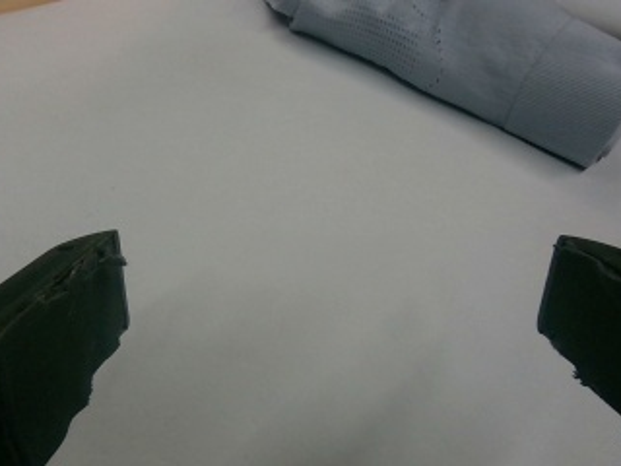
The camera is separated from the surface at [125, 377] by 0.15 metres.
The image puts the surface at [222, 364] at a depth of 0.15 metres.
distance from the surface at [462, 35] to the surface at [222, 364] is roughly 0.25 metres
The camera is separated from the surface at [462, 35] by 0.28 metres.
Taking depth into account, the surface at [249, 92] and the surface at [544, 37] are 0.18 metres apart.
Between the surface at [517, 435] and the surface at [592, 103], the one closer to the camera is the surface at [517, 435].
The distance from the camera to the surface at [544, 37] is 0.26 metres.
The surface at [249, 92] lies at roughly 0.28 metres from the camera.
